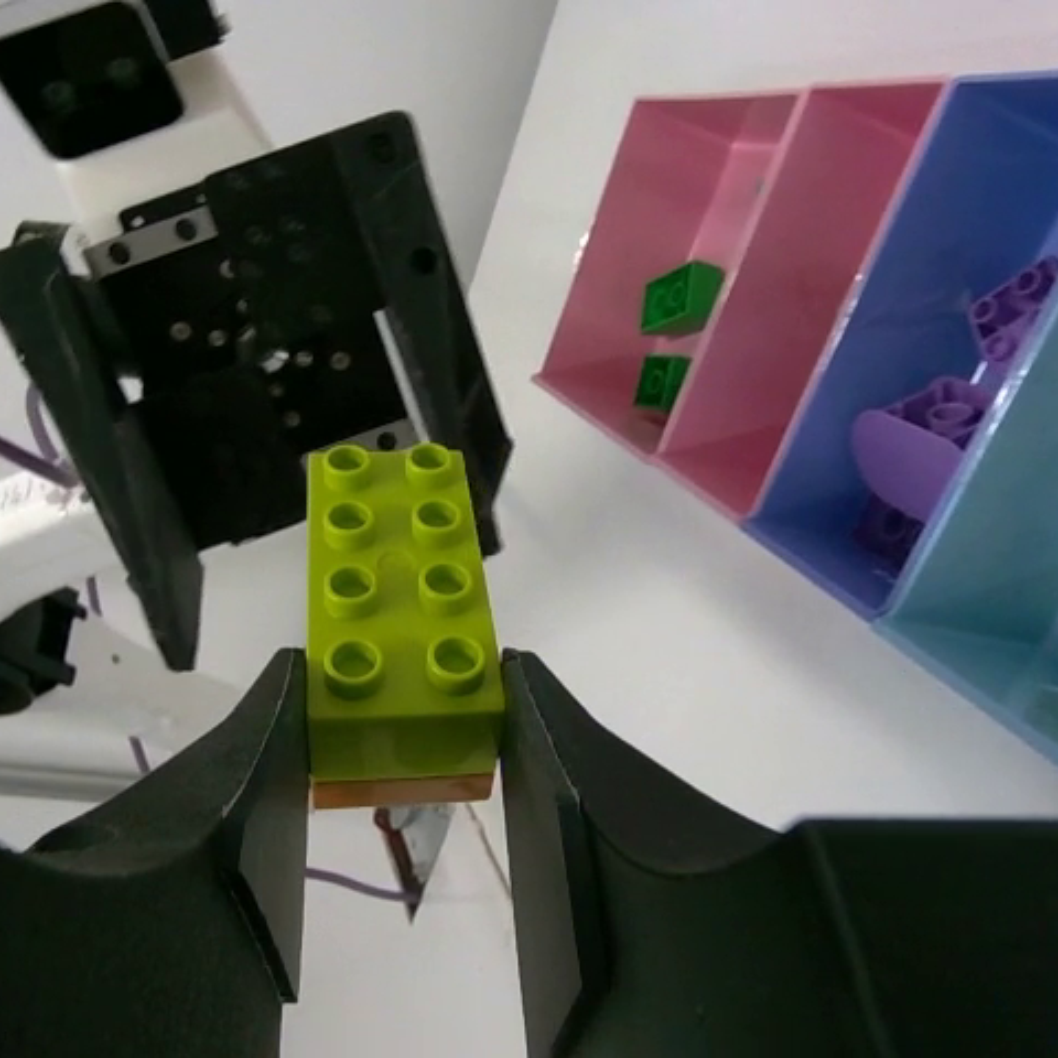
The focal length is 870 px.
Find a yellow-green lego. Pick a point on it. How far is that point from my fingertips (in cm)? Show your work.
Where the fingertips would meet: pixel (411, 666), depth ≈ 14.9 cm
Yellow-green lego: pixel (395, 578), depth ≈ 15.0 cm
Ahead = object depth − fingertip depth = 15.0 − 14.9 = 0.1 cm
Right of the fingertips ≈ -0.3 cm
Down from the fingertips ≈ -1.5 cm
Total distance = √(ahead² + right² + down²) = √(0.1² + (-0.3)² + (-1.5)²) = 1.5 cm
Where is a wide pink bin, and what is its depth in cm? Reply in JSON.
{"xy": [743, 166], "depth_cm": 48.6}
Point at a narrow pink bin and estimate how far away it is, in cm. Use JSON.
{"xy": [821, 265], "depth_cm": 37.5}
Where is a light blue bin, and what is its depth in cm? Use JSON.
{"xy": [1008, 585], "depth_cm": 27.5}
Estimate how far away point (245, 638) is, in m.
1.077
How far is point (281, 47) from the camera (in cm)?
81.7
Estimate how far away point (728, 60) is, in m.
0.526
